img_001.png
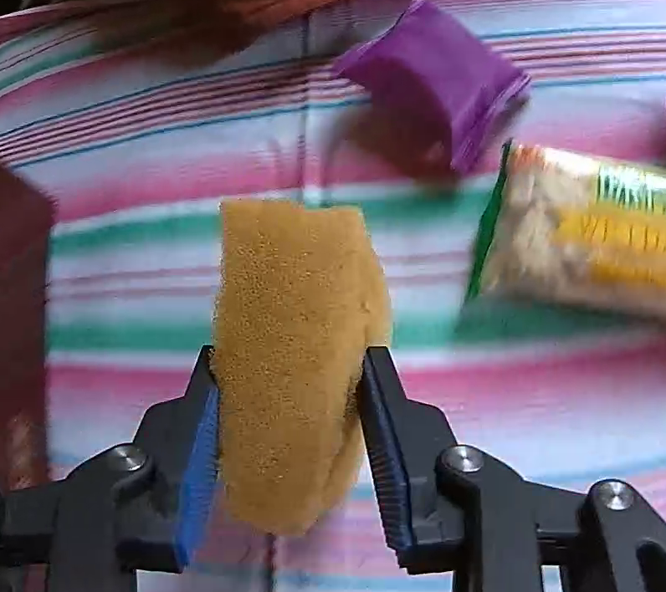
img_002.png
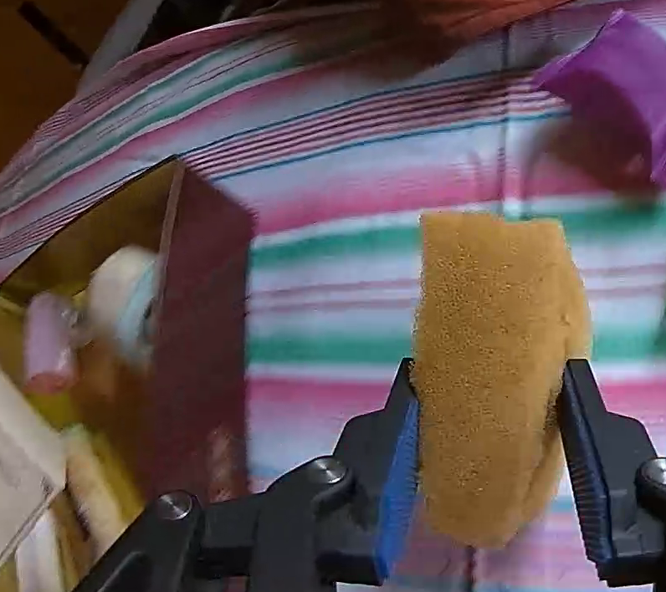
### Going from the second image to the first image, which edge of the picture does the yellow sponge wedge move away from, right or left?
right

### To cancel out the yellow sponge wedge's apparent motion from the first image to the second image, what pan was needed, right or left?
right

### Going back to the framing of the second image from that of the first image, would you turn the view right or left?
left

